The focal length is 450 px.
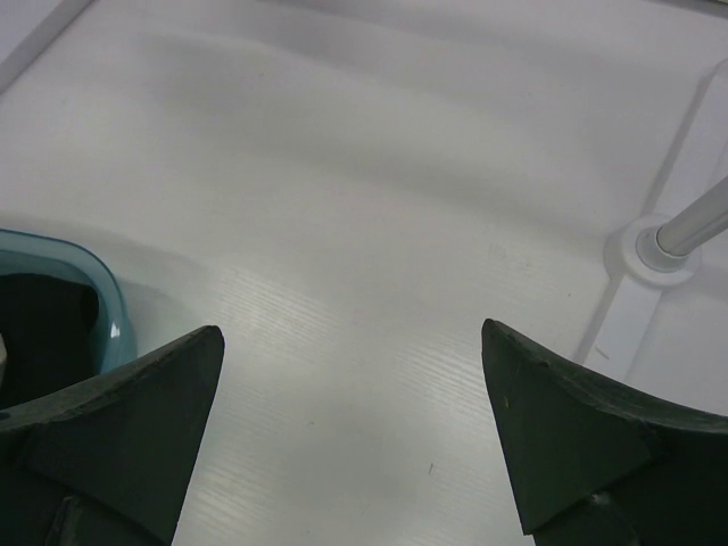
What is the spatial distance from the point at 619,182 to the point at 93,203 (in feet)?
1.464

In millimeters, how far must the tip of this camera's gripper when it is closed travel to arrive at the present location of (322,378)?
199

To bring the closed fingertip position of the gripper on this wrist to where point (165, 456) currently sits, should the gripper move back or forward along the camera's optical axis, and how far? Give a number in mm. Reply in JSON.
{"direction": "back", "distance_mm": 43}

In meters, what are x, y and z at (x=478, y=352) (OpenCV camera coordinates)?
(0.084, 0.057, 0.337)

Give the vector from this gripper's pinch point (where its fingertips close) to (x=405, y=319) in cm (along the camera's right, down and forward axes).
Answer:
(3.5, 1.4, 19.7)

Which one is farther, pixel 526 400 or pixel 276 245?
pixel 276 245

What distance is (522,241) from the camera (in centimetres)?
35.8

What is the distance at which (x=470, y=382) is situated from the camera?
0.331 metres

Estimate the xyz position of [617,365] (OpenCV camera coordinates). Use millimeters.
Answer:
(175, 62, 311)

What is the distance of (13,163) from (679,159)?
57.1cm

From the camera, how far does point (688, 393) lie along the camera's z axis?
0.320 meters

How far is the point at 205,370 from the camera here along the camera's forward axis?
5.22 inches

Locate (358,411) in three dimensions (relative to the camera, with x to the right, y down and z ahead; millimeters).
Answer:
(-6, 99, 330)

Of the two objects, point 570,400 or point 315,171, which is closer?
point 570,400

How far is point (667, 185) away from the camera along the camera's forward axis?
34.4cm

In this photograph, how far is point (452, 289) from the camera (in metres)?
0.351

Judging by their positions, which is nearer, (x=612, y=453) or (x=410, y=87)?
(x=612, y=453)

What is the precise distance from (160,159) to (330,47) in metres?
0.187

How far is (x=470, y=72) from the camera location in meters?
0.403

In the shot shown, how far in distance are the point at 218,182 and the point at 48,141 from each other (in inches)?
6.77

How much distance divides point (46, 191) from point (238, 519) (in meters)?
0.323

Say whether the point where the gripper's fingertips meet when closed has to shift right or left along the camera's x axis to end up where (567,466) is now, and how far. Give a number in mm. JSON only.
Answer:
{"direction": "right", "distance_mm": 44}

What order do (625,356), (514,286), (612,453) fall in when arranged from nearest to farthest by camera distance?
(612,453) → (625,356) → (514,286)

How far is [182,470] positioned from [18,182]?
40.9cm

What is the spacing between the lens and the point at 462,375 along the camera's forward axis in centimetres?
33.3

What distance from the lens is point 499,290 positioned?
0.348 m

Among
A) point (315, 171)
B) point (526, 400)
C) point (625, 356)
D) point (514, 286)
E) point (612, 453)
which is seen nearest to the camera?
point (612, 453)
